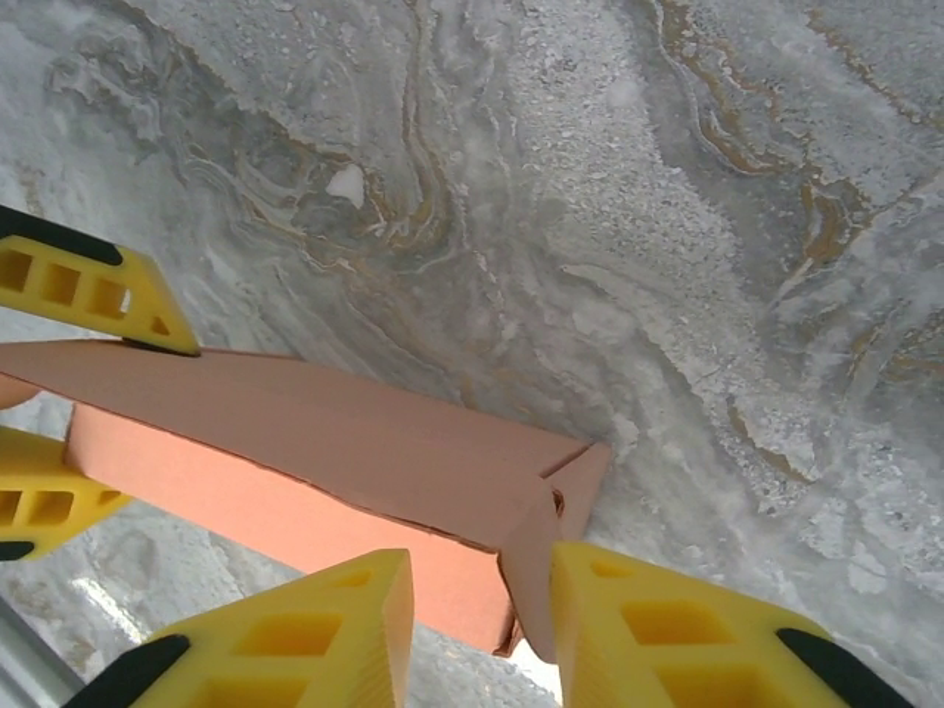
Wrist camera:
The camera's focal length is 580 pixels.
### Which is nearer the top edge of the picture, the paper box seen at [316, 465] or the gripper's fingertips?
the paper box seen at [316, 465]

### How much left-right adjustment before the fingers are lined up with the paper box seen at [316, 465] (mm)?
left 36

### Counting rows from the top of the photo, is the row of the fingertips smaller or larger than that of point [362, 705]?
smaller

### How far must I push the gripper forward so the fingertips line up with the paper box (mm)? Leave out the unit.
35

